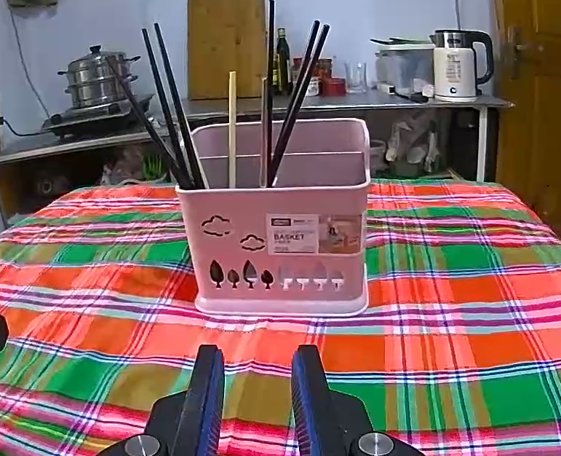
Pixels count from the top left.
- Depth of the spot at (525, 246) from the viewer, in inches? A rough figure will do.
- 16 inches from the camera.
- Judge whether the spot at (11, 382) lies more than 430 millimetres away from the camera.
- no
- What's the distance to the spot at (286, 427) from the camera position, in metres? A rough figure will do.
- Maybe 0.25 metres.
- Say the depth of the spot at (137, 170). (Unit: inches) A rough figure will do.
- Somewhere near 57 inches.
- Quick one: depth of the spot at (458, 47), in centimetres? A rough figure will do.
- 128 centimetres, roughly.
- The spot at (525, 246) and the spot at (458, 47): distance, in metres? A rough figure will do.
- That's roughly 1.10 metres.
